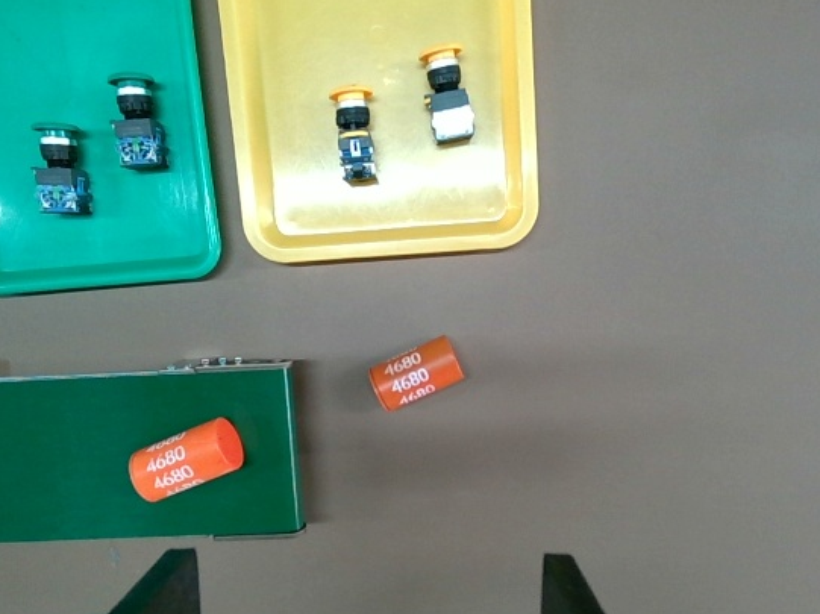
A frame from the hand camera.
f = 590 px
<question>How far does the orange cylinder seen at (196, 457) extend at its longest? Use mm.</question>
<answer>96mm</answer>
